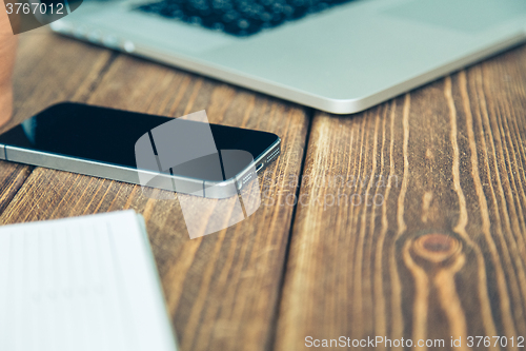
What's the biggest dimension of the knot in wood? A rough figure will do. About 2 cm.
